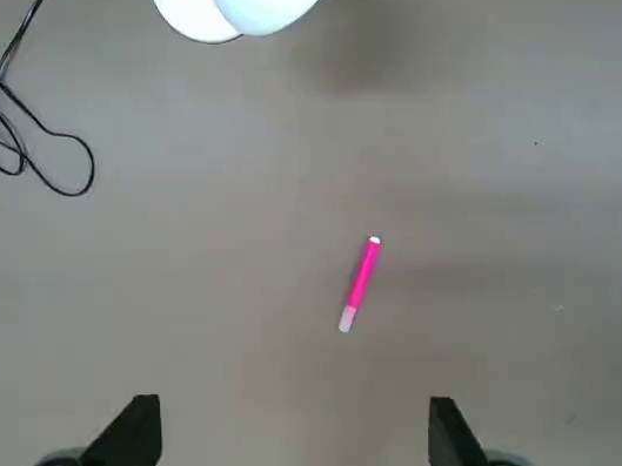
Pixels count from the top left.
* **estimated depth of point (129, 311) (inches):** 24
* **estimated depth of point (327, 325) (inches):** 24
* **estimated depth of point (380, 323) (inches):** 24
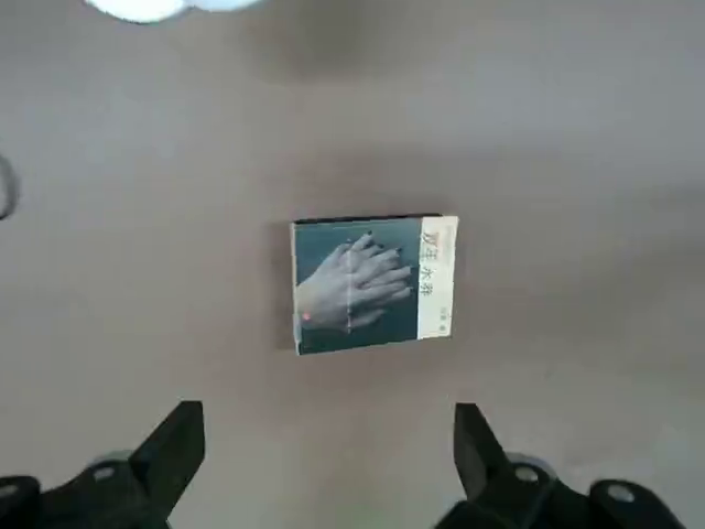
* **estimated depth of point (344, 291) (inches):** 20
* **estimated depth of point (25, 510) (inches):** 4
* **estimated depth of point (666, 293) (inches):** 26
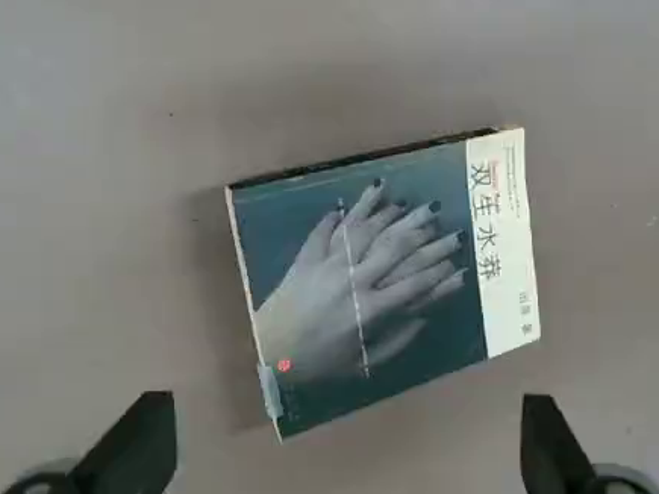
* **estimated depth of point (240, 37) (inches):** 14
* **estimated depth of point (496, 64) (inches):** 16
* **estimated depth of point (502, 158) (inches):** 16
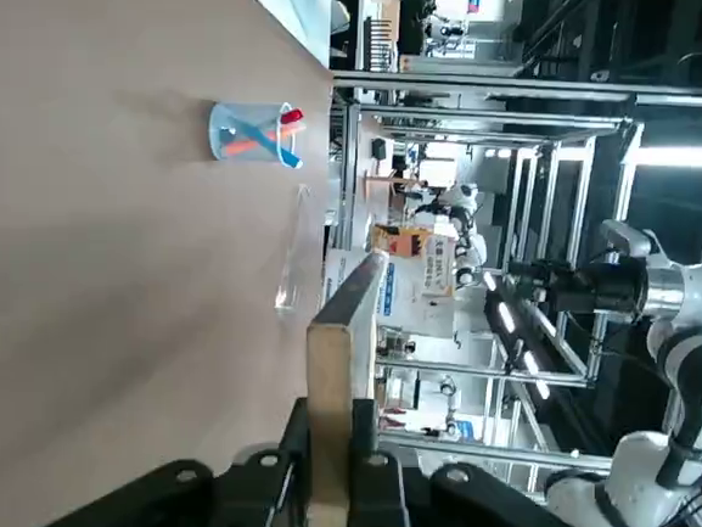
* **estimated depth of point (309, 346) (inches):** 5
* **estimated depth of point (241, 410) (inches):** 35
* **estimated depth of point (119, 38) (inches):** 18
